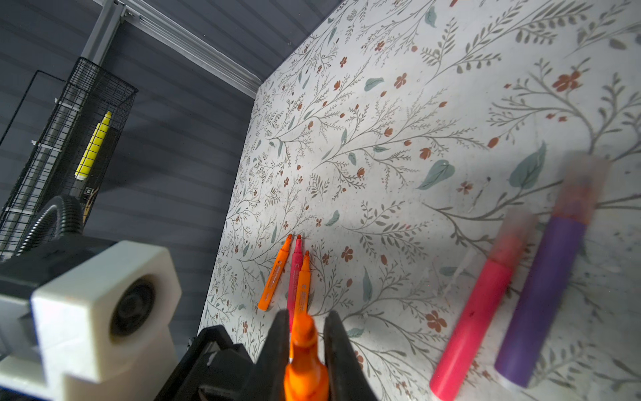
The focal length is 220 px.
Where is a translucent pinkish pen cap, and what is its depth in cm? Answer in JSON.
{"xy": [575, 198], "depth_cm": 12.9}
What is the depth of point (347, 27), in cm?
38.9
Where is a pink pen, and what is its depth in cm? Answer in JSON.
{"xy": [297, 258], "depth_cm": 31.2}
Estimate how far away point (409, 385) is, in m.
0.176
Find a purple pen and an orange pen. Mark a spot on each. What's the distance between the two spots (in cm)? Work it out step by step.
Purple pen: pixel (548, 277), depth ≈ 12.8 cm
Orange pen: pixel (270, 287), depth ≈ 34.6 cm
Offset in the image plane ≈ 21.5 cm
Depth offset = 34.6 − 12.8 = 21.8 cm
Total distance = √(offset in the image plane² + depth offset²) = √(21.5² + 21.8²) = 30.6 cm
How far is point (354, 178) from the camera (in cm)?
28.2
